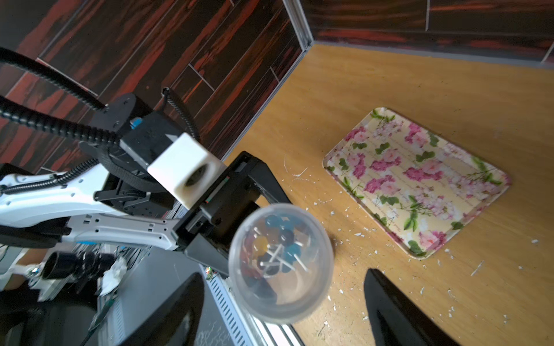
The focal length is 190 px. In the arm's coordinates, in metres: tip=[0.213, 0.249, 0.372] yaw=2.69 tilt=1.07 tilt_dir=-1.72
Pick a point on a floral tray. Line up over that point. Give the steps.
Floral tray: pixel (419, 179)
Going straight down, the gripper lands at: (370, 291)
Error right in the picture ≈ 0.135 m
Error up in the picture ≈ 0.191 m
Picture right, in the arm's axes = (cos(yaw), sin(yaw)) = (cos(2.69), sin(2.69)) = (-0.900, 0.436)
Picture up, in the arm's axes = (-sin(yaw), cos(yaw)) = (-0.436, -0.900)
Move = error right * picture right + error up * picture up = 0.135 * (-0.900, 0.436) + 0.191 * (-0.436, -0.900) = (-0.205, -0.113) m
Target = tip + move = (0.213, 0.249) + (-0.205, -0.113) = (0.008, 0.136) m
Length of the move = sqrt((-0.205)^2 + (-0.113)^2) = 0.234 m
Lined up already (within 0.02 m)? 0.234 >= 0.02, so no
